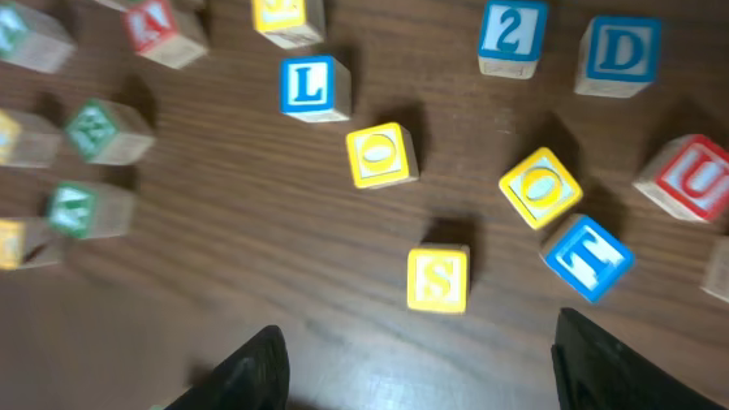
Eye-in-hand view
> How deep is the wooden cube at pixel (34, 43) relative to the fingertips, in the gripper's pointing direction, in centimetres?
22.3 cm ahead.
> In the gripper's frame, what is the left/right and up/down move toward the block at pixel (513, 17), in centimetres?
Move the gripper 5.1 cm to the right and 6.7 cm up.
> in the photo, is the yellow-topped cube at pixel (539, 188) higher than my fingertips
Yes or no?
Yes.
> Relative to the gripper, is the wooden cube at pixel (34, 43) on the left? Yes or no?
Yes.
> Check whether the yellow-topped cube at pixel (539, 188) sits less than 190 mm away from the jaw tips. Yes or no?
Yes.
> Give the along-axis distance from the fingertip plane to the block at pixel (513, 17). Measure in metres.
The block at pixel (513, 17): 0.154 m.
